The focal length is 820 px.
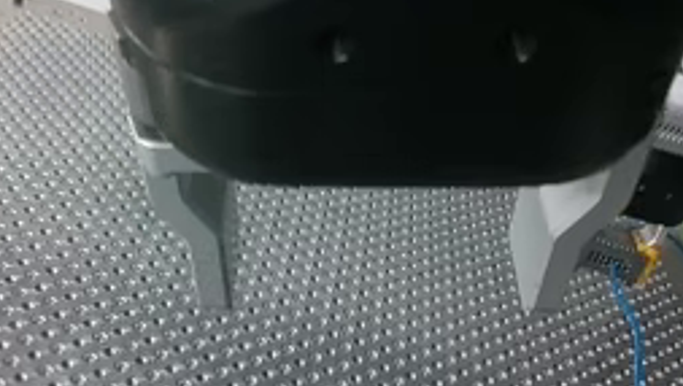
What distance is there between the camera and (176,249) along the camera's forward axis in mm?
619

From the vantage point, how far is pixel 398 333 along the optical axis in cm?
61.2

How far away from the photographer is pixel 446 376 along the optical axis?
1.930ft

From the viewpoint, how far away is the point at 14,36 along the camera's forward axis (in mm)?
840

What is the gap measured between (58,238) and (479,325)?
330 millimetres

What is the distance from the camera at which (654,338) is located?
0.71 m

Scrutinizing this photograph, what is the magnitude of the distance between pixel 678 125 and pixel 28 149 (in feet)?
1.62

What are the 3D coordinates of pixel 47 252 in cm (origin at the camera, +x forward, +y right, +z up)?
(57.2, -20.7, -4.2)

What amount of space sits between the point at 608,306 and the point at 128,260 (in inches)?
16.68

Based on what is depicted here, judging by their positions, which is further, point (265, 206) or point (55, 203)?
point (265, 206)

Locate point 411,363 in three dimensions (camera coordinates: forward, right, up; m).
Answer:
(0.589, 0.051, -0.123)

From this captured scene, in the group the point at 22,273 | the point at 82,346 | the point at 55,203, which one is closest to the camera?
the point at 82,346

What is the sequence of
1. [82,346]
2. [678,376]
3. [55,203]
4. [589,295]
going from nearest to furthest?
[82,346] < [55,203] < [678,376] < [589,295]

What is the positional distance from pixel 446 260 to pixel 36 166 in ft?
1.16

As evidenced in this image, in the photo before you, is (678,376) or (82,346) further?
(678,376)

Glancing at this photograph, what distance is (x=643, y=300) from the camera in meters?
0.77

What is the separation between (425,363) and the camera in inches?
23.34

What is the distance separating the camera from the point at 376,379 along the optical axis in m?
0.56

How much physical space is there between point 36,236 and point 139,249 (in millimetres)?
72

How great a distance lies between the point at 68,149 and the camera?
0.69 m

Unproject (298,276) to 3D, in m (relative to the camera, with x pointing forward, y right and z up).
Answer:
(0.637, -0.034, -0.065)

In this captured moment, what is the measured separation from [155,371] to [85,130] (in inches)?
11.62

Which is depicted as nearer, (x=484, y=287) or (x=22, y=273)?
(x=22, y=273)
